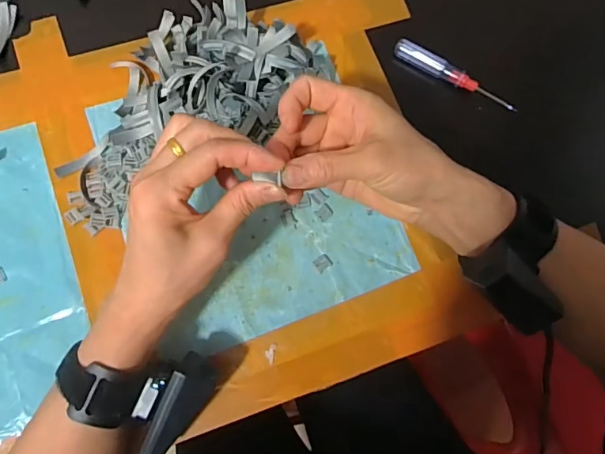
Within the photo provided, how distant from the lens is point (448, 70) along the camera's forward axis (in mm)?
423

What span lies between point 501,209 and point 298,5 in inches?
10.72

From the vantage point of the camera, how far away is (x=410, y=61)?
17.09 inches

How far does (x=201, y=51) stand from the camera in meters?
0.417

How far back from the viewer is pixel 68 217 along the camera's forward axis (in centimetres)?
38.1

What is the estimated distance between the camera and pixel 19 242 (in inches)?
14.90

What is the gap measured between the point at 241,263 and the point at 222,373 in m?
0.086

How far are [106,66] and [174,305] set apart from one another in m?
0.253

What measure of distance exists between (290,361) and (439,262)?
0.145 metres

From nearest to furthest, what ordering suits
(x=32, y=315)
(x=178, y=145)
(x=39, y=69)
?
(x=178, y=145), (x=32, y=315), (x=39, y=69)

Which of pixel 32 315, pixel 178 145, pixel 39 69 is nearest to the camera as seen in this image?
pixel 178 145

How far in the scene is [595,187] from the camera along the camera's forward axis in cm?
49.4

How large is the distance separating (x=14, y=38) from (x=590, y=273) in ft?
1.698

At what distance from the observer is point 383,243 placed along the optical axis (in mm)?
393

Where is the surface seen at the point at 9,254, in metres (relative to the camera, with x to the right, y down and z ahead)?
(-0.234, 0.022, 0.375)

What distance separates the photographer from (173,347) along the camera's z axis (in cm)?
36.4

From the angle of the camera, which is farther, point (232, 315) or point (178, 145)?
point (232, 315)

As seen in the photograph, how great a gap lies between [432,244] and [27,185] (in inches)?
13.43

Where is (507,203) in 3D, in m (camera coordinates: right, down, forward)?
(0.142, -0.016, 0.325)

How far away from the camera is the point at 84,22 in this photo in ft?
1.435

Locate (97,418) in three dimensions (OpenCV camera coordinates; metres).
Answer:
(-0.124, 0.116, 0.285)

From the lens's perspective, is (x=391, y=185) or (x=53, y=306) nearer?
(x=391, y=185)

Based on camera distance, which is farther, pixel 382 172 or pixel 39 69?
pixel 39 69
